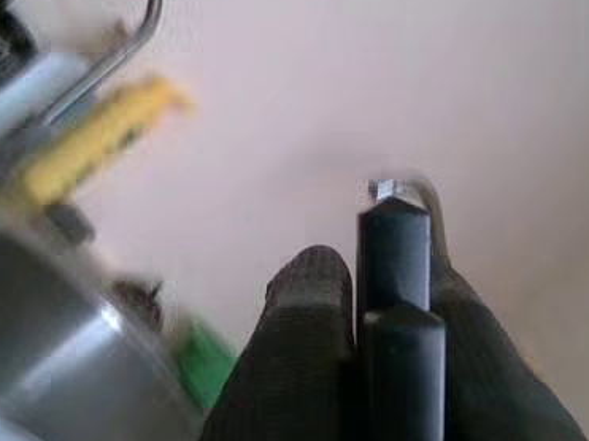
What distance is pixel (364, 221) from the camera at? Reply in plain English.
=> As far as I can tell, pixel (364, 221) is 7.0 cm from the camera.
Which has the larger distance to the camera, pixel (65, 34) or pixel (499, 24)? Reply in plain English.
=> Measured from the camera, the farther of pixel (65, 34) and pixel (499, 24) is pixel (499, 24).
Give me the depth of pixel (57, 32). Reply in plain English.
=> The range from the camera to pixel (57, 32) is 71.9 cm.
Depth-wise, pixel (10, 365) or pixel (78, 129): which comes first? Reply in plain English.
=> Between pixel (10, 365) and pixel (78, 129), the one that comes first in depth is pixel (10, 365).
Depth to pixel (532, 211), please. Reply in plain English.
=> Pixel (532, 211) appears at a camera distance of 88.7 cm.
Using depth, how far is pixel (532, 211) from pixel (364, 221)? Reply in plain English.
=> A straight line from pixel (532, 211) to pixel (364, 221) would be 87.7 cm long.
